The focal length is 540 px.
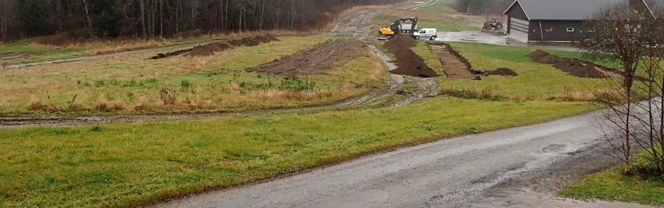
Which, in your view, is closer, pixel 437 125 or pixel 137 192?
pixel 137 192

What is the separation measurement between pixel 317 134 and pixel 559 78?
27835 mm

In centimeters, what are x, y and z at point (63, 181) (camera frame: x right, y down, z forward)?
(-509, 147, 1020)

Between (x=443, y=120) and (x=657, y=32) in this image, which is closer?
(x=443, y=120)

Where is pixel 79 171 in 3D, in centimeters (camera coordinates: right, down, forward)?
(-504, 134, 1075)

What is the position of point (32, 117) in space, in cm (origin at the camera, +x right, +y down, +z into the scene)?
(-1037, 46, 1866)

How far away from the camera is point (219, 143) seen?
14055 mm

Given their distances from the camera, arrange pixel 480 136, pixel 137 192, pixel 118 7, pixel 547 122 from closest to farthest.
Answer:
1. pixel 137 192
2. pixel 480 136
3. pixel 547 122
4. pixel 118 7

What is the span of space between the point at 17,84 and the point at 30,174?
19150 millimetres

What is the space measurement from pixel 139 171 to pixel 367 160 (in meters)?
5.48

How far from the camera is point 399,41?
6062 cm

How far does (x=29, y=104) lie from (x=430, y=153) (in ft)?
49.2

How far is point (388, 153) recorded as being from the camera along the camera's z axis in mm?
14406

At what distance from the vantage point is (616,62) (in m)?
40.4

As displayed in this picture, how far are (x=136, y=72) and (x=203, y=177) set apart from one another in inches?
991

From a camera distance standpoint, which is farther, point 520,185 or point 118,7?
point 118,7

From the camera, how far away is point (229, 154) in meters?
13.0

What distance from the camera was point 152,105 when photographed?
2119 cm

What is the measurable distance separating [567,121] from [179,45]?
49.2 m

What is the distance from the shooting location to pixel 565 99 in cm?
2808

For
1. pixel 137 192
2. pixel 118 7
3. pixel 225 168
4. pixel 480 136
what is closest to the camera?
pixel 137 192

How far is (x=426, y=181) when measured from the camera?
38.7ft

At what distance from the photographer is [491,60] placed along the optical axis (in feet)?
163
